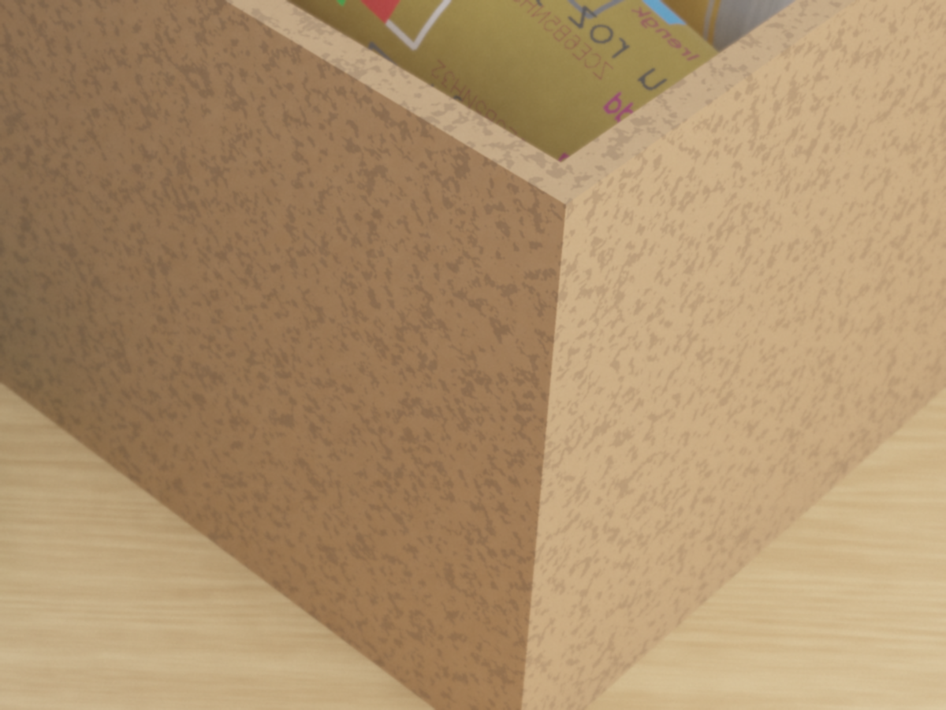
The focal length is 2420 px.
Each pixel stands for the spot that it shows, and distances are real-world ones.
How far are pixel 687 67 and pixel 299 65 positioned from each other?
12.3 centimetres

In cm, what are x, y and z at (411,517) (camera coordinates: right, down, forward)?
(-1.3, 3.6, 53.3)

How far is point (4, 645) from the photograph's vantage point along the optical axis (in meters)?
0.578

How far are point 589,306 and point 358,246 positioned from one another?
0.054 metres

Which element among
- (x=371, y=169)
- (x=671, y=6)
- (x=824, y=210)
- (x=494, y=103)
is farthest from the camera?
(x=671, y=6)

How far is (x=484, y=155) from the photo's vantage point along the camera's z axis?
45.0cm

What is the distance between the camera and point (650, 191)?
1.521 feet

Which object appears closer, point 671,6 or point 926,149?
point 926,149

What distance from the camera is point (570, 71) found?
562 millimetres

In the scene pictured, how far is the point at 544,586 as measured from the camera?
0.518 m

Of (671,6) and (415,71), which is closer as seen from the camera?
(415,71)

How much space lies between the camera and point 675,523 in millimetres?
556

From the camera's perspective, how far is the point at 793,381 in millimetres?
569

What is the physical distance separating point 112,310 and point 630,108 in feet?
0.436

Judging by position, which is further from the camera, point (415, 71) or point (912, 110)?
point (415, 71)

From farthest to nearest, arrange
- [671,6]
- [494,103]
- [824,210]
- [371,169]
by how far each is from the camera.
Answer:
[671,6], [494,103], [824,210], [371,169]

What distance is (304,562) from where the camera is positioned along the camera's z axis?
57.7 cm

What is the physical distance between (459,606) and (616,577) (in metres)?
0.037

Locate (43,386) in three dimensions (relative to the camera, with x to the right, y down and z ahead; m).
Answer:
(-0.111, 0.008, 0.625)

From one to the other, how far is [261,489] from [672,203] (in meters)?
0.148

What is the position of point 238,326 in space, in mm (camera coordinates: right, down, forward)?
(-53, -6, 543)

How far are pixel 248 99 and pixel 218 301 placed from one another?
2.54 inches

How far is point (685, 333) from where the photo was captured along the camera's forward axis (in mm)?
508
